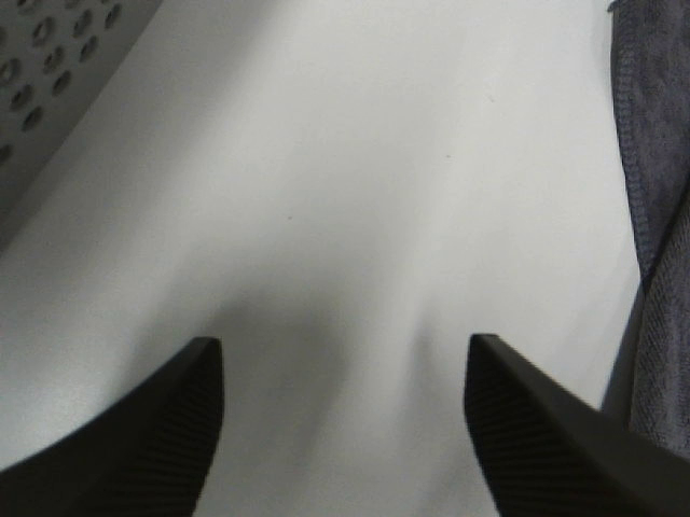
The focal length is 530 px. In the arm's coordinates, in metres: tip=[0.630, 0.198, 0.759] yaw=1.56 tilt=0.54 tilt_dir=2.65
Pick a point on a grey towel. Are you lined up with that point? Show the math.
Grey towel: at (650, 54)
Where the gripper would land: (307, 357)
Gap right in the image ≈ 0.145 m
Gap up in the image ≈ 0.119 m
Image right, in the arm's axes = (cos(yaw), sin(yaw)) = (cos(1.56), sin(1.56)) = (0.011, 1.000)
Image up, in the arm's axes = (-sin(yaw), cos(yaw)) = (-1.000, 0.011)
Move = gap right × image right + gap up × image up = 0.145 × (0.011, 1.000) + 0.119 × (-1.000, 0.011) = (-0.117, 0.146) m
New position = tip + move = (0.630, 0.198) + (-0.117, 0.146) = (0.513, 0.344) m
Length of the move = √((-0.117)² + 0.146²) = 0.187 m
Lined up (within 0.02 m)? 0.187 ≥ 0.02, so no
